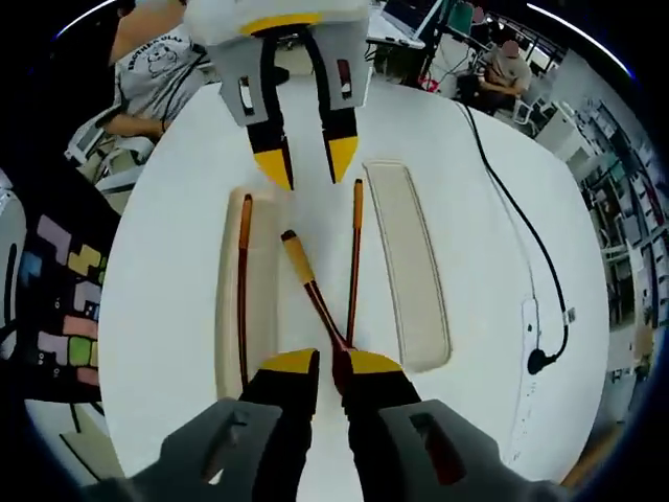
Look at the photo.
[INFO] depth of the spoon seen at (314, 298): 0.20 m.
[INFO] the loose chopstick seen at (354, 261) z distance from camera: 0.21 m.
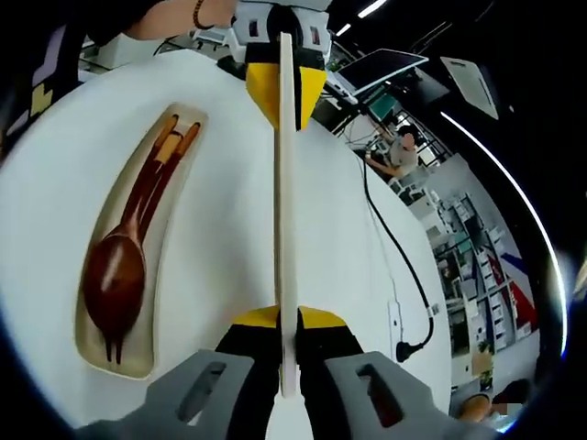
[INFO] depth of point (189, 329): 0.10 m.
[INFO] point (451, 158) z distance from camera: 3.76 m.
